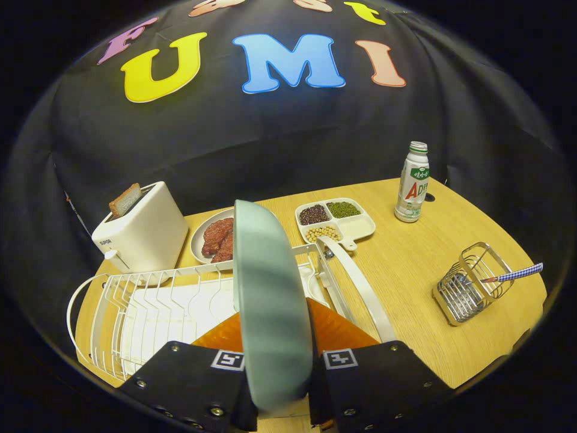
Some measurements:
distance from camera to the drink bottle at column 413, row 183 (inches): 13.3
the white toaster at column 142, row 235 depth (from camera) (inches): 10.6
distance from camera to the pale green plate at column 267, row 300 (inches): 2.8
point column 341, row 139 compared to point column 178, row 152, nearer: point column 178, row 152
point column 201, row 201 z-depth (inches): 24.4
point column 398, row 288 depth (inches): 10.0
